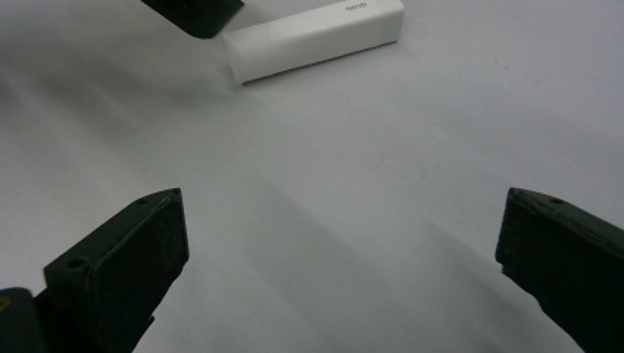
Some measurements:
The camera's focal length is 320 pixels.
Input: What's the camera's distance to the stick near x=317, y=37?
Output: It's roughly 15.5cm from the lens.
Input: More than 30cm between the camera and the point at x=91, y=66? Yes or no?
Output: no
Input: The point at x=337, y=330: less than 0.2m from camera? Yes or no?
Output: yes
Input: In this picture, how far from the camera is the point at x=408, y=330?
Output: The depth is 10.3cm.
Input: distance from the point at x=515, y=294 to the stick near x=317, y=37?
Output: That's roughly 13.4cm.
